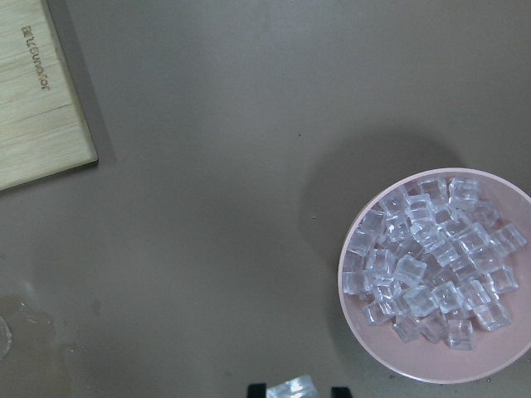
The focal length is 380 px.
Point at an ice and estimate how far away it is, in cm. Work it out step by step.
Pixel: (460, 327)
Edges: (461, 320), (461, 349)
Size in pixels = 349 - 320 = 29 px
Physical size ~ 2.9 cm
Depth = focal length * physical size / size in pixels = 380 * 2.9 / 29 = 38.0 cm
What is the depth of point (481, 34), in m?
0.412
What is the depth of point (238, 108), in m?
0.428
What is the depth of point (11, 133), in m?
0.422
